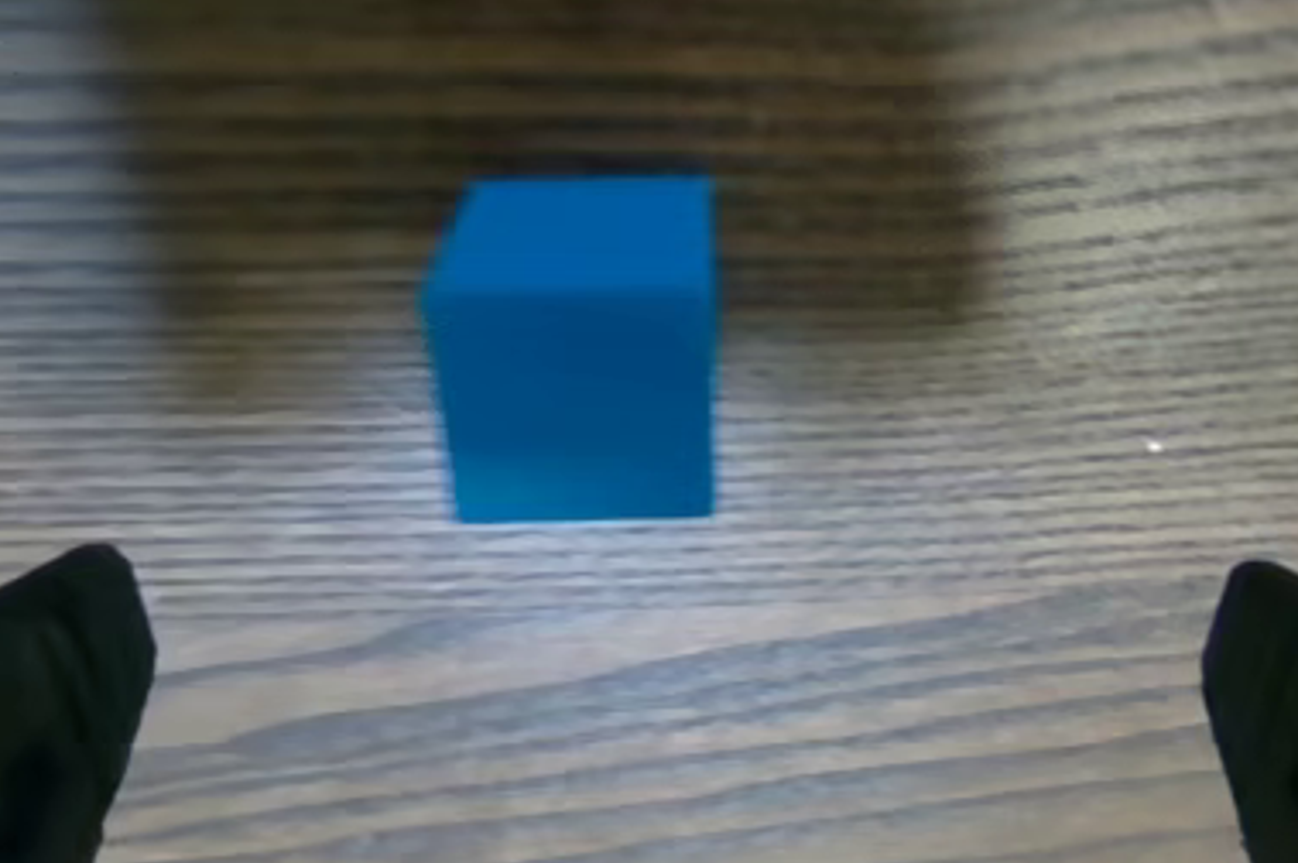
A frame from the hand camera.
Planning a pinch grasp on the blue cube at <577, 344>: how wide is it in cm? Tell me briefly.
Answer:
I'd estimate 2.6 centimeters.
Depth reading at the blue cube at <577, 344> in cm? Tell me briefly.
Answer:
Its depth is about 9.9 centimeters.
